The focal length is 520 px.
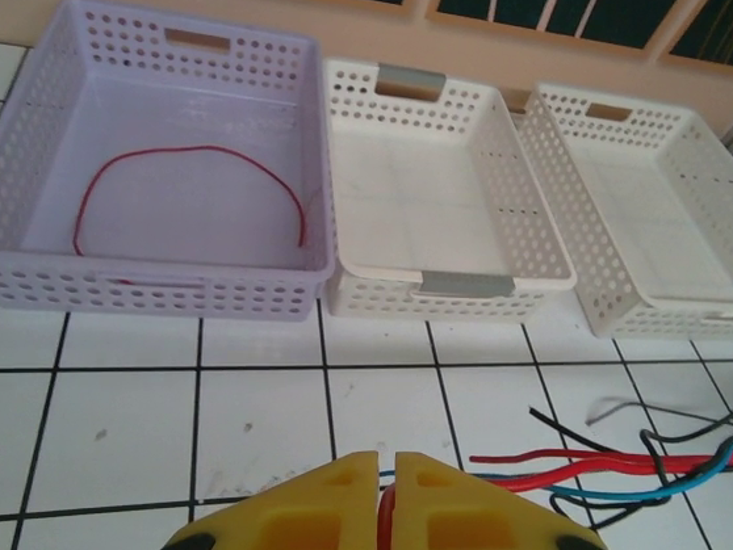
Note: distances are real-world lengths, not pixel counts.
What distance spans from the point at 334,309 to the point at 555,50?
0.49 m

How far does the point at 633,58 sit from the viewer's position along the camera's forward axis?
0.72 m

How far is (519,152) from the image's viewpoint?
0.54 metres

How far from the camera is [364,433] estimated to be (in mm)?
399

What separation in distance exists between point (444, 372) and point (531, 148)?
0.34 meters

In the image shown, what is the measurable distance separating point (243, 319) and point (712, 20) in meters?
0.72

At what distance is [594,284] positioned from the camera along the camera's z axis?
51.6 cm

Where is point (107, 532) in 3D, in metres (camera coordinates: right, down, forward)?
(-0.163, 0.162, 0.320)

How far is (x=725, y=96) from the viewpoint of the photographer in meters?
0.80

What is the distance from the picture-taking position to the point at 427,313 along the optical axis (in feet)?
1.51

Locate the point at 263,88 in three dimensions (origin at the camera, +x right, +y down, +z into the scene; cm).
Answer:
(-11.9, -21.5, 60.6)

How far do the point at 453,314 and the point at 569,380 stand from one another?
12.6cm

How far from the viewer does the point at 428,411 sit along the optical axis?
1.390ft

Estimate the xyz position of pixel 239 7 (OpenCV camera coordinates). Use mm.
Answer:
(-141, -298, 585)

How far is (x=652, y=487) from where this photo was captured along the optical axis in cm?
42.8

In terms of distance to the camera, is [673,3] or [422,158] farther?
[673,3]

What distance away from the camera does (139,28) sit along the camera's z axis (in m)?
0.54

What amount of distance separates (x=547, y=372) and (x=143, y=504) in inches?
13.75

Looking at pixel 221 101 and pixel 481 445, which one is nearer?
pixel 481 445

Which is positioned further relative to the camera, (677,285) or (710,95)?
(710,95)

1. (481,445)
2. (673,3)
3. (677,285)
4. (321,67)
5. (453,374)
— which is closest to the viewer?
(481,445)

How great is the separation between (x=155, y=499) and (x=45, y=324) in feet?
0.53

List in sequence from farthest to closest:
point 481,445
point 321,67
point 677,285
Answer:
point 677,285 > point 321,67 > point 481,445
